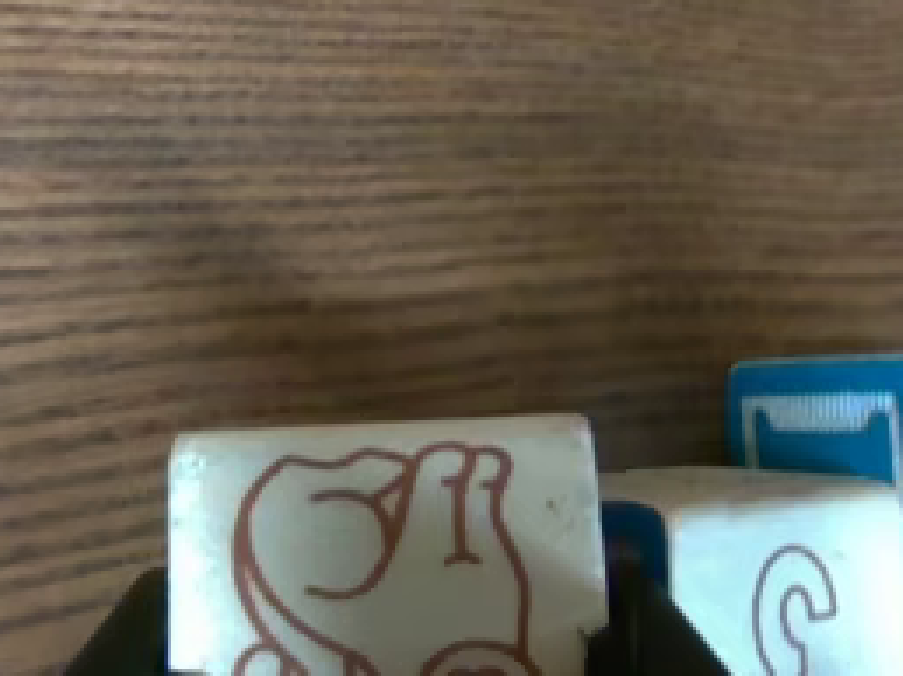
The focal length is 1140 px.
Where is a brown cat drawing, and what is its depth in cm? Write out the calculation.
Position in the image: (376, 558)
Edge pixels: (248, 650), (527, 620)
Apparent span = √((527 - 248)² + (650 - 620)²) = 281 px
Real span ≈ 2.0 cm
Depth = focal length × real span / apparent span = 1140 × 2.0 / 281 = 8.1 cm
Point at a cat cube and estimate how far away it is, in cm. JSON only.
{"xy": [771, 548], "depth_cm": 10.1}
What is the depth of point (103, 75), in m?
0.109
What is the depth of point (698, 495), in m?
0.103
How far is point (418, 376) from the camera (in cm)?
12.1
